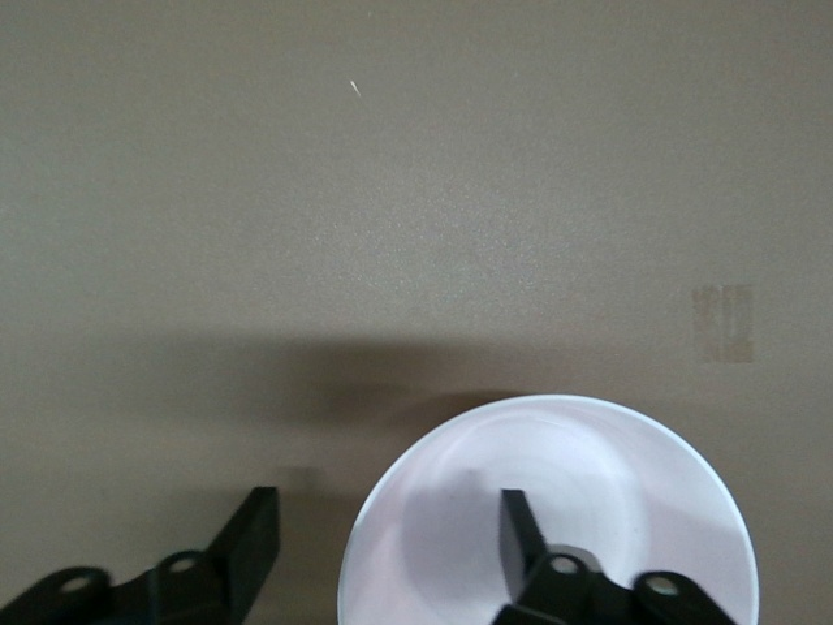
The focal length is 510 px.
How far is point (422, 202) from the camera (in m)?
0.176
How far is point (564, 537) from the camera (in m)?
0.181
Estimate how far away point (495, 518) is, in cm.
18.2
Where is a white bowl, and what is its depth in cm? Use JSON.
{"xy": [617, 487], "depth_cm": 17.7}
